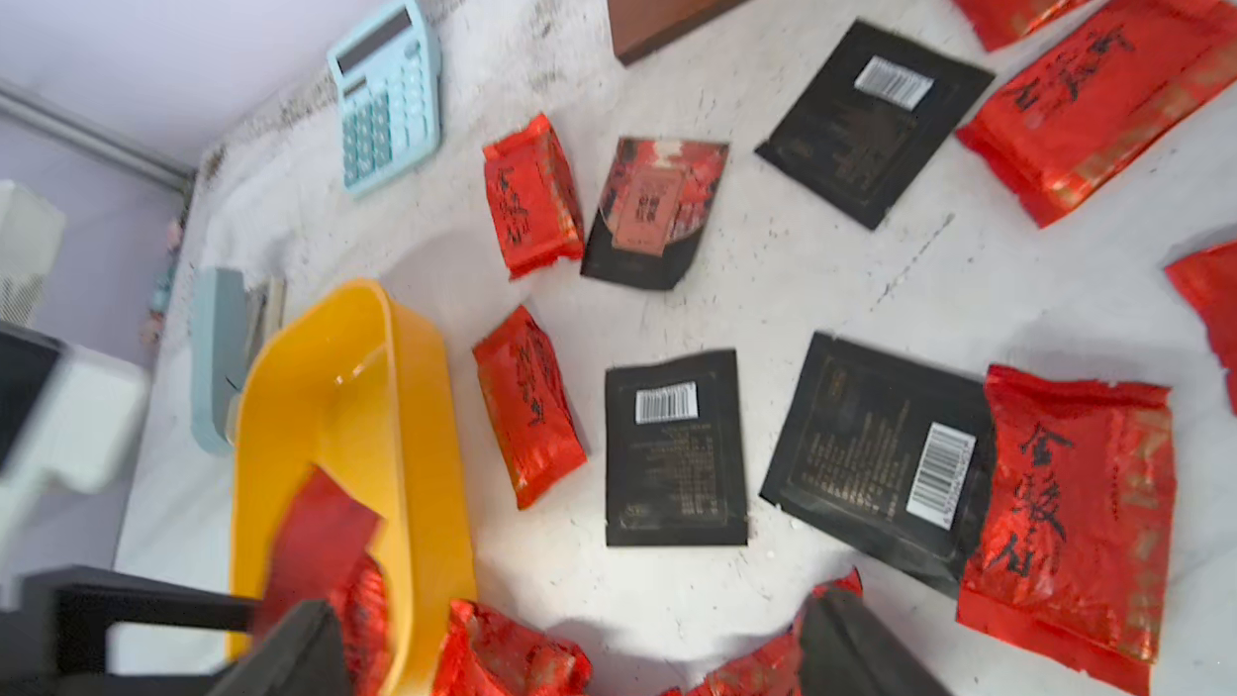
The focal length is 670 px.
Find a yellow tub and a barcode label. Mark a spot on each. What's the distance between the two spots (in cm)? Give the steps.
Yellow tub: at (344, 395), depth ≈ 51.9 cm
Barcode label: at (951, 448), depth ≈ 27.1 cm
Difference across the image ≈ 33.1 cm
Depth difference = 51.9 - 27.1 = 24.8 cm
Total distance = sqrt(difference across the image^2 + depth difference^2) = sqrt(33.1^2 + 24.8^2) = 41.4 cm
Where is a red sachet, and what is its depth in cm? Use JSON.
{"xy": [1064, 580], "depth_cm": 21.5}
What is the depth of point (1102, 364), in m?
0.255
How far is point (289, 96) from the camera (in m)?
0.761
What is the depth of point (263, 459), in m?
0.478
